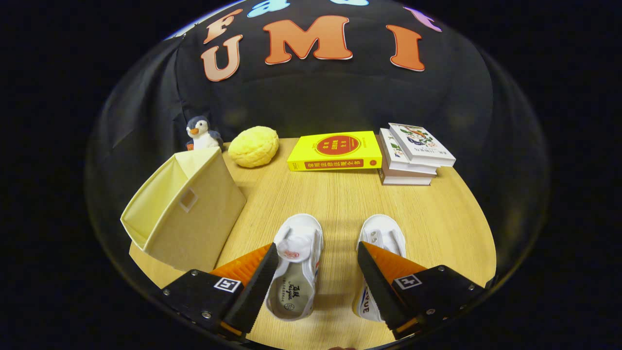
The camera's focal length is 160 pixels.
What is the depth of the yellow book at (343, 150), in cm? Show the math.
Actual size ≈ 25.6 cm
Endpoints: (291, 152), (380, 149)
Size in the image = √((380 − 291)² + (152 − 149)²) = 89 px
Distance from the camera = focal length × actual size / size in the image = 160 × 25.6 / 89 = 46.0 cm
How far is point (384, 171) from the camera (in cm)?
38.5
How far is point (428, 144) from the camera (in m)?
0.374
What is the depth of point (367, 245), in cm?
13.6
